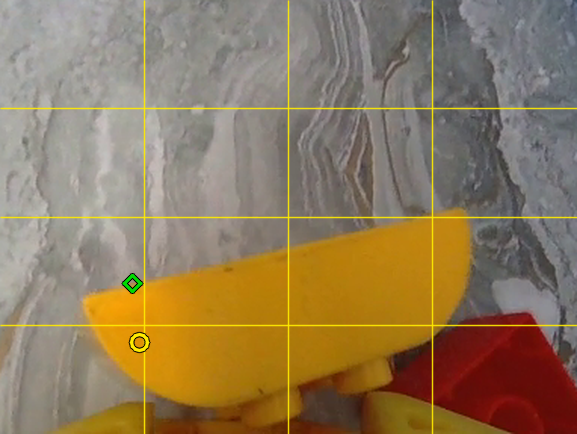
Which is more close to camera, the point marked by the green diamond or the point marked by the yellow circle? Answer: the point marked by the yellow circle
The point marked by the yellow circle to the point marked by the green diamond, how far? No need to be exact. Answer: 37mm
